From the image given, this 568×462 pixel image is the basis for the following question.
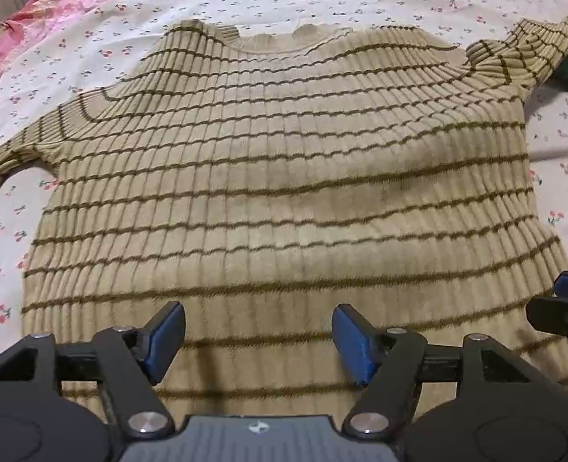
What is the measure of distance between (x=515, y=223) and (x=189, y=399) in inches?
9.07

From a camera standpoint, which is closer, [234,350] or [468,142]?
[234,350]

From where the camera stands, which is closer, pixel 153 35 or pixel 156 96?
pixel 156 96

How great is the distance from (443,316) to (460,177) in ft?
0.347

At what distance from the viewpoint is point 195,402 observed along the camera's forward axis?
175 millimetres

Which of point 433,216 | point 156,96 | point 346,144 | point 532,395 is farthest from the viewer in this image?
point 156,96

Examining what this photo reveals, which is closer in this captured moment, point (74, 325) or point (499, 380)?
point (499, 380)

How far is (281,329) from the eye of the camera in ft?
0.620

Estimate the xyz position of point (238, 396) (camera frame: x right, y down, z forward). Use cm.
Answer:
(-2.2, 8.4, 17.6)

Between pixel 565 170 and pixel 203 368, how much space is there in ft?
1.071

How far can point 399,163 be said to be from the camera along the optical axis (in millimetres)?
242

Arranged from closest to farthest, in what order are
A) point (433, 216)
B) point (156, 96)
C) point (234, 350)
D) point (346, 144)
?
point (234, 350) → point (433, 216) → point (346, 144) → point (156, 96)

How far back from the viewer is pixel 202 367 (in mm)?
182

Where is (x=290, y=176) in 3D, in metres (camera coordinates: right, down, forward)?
(0.004, -0.036, 0.250)

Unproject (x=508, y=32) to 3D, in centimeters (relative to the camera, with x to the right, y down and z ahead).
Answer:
(33.5, -28.6, 42.4)

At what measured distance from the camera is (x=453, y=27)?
424 millimetres

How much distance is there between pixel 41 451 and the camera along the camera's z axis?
4.4 cm

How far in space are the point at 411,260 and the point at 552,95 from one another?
0.293 m

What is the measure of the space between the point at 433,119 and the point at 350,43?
137 mm

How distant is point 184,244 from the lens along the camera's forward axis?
0.220 metres

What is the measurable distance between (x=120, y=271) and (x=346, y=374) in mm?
139

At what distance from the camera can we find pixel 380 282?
0.199 meters

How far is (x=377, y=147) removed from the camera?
25.0cm
